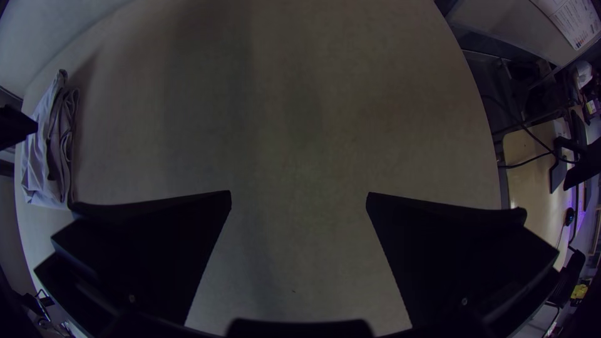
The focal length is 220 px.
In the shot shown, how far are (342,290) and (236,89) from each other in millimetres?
230

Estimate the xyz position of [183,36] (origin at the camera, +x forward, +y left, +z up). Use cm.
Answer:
(22.6, 15.0, 13.8)

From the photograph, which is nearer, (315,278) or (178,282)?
(178,282)

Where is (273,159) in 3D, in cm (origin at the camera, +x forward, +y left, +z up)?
(19.7, 2.3, -1.5)

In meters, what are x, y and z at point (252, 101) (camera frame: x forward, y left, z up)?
(0.208, 0.047, 0.041)

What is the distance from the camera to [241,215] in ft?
0.608

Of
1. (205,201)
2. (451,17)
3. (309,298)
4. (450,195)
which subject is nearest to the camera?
(205,201)

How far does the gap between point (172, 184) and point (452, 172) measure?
302mm

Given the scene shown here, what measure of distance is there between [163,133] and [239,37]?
0.138m

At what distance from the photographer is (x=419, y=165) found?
19.9 centimetres

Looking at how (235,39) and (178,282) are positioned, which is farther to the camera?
(235,39)

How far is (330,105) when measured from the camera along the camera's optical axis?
0.210 metres

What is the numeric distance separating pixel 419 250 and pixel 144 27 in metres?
0.395

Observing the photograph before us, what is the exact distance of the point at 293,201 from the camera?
19.0 centimetres

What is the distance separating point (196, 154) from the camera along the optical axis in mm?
195

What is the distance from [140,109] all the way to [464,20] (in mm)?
760

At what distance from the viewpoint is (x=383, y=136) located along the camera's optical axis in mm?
204

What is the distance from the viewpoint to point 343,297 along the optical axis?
0.558 ft

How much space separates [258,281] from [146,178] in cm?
15.9

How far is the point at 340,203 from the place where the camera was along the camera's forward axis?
190 mm

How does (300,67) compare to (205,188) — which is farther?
(300,67)

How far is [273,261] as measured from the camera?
0.581 feet

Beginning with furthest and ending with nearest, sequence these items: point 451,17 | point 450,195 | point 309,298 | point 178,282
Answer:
point 451,17 → point 450,195 → point 309,298 → point 178,282
